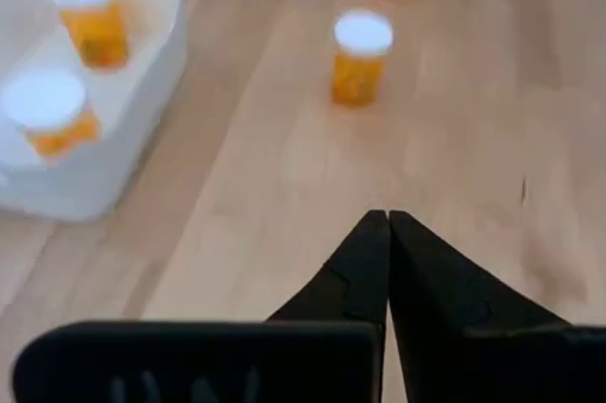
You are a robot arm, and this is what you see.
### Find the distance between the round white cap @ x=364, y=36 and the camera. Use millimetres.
348 millimetres

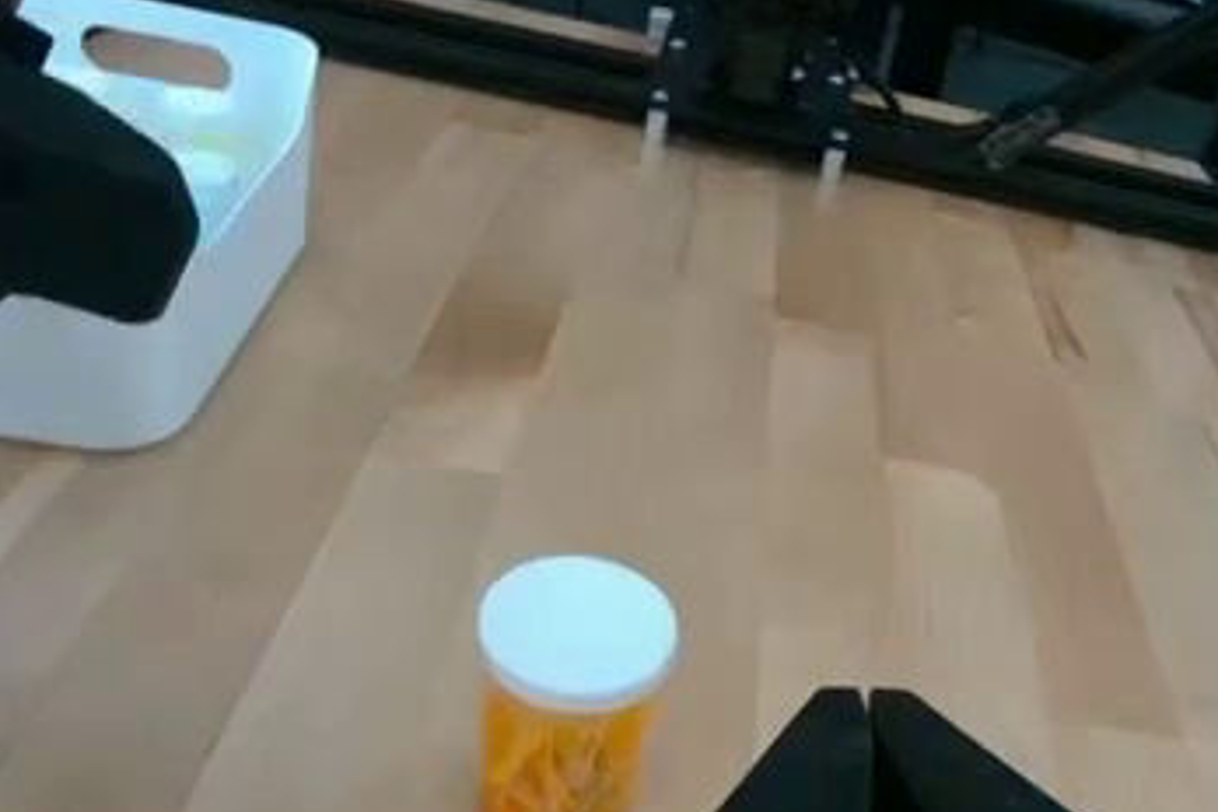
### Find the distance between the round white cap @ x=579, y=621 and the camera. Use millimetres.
259 millimetres

